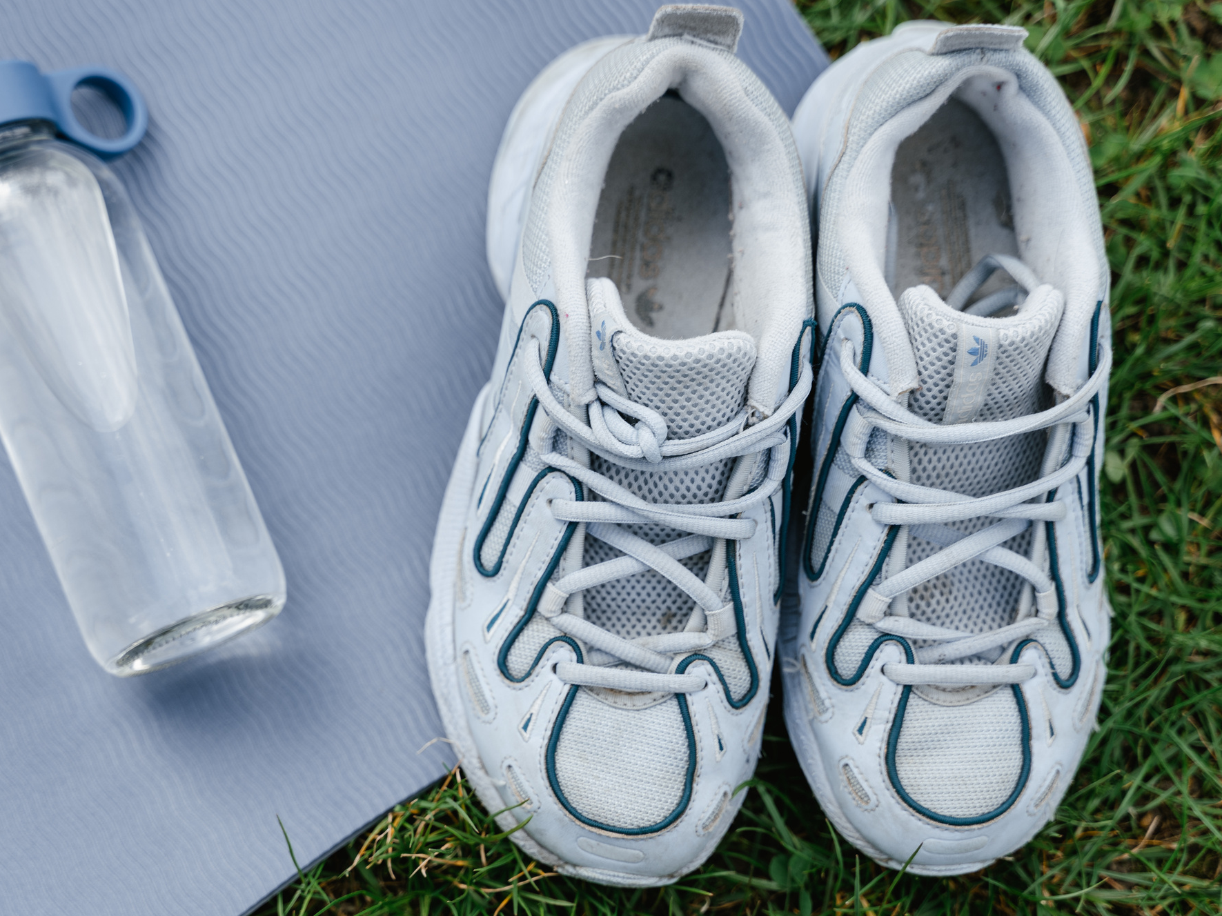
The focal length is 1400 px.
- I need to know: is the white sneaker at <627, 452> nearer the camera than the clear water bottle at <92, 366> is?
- yes
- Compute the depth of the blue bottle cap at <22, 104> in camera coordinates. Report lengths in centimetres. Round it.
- About 44 centimetres from the camera.
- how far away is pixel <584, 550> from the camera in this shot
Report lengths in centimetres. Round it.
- Looks like 44 centimetres.
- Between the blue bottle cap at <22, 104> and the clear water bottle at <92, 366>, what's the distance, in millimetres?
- The distance is about 85 millimetres.
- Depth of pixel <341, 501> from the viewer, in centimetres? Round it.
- That's 48 centimetres.
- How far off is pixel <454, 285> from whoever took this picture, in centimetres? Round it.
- The depth is 49 centimetres.
